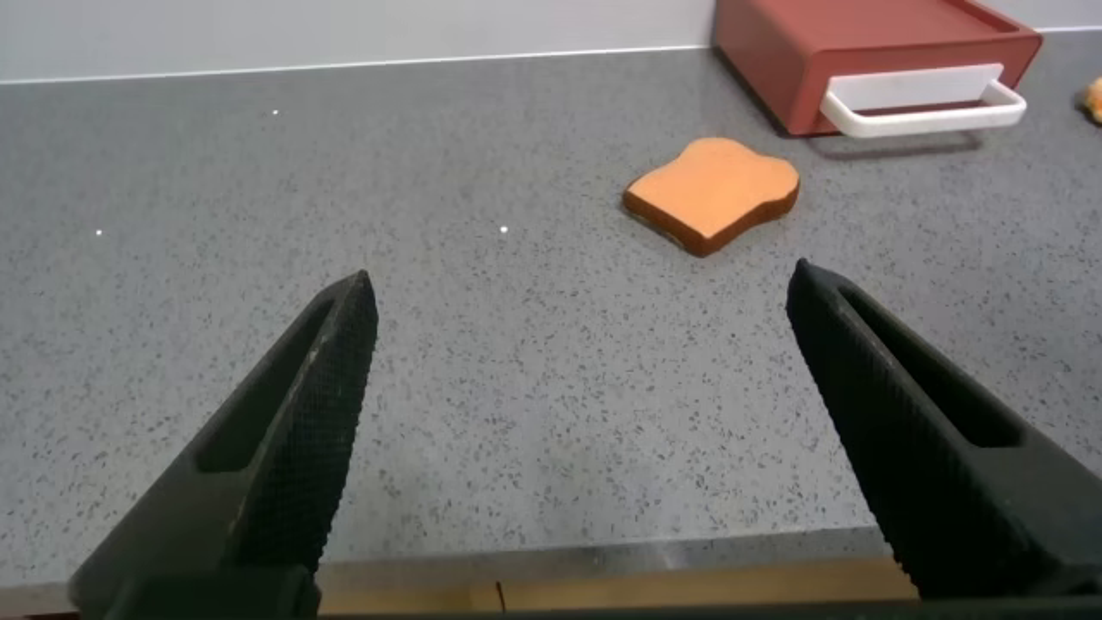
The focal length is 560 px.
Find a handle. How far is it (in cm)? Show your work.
Pixel: (927, 86)
Edges: (820, 109), (1016, 94)
Apparent span = sqrt((1016 - 820)**2 + (109 - 94)**2) = 197 px
Physical span ~ 16.8 cm
Distance = focal length * physical span / apparent span = 560 * 16.8 / 197 = 47.8 cm
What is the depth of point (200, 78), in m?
0.701
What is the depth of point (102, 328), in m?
0.390
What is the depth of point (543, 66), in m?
0.702
